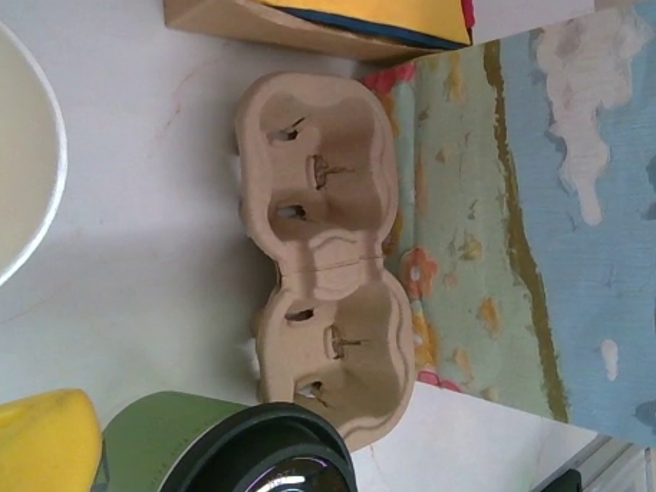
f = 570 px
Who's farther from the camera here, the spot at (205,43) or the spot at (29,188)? spot at (205,43)
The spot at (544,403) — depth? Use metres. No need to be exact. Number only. 0.30
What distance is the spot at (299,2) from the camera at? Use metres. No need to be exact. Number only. 0.30
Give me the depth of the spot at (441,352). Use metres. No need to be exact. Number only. 0.35
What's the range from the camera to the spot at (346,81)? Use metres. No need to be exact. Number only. 0.32
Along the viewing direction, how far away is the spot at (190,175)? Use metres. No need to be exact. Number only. 0.31
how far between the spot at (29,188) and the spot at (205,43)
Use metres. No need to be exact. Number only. 0.19
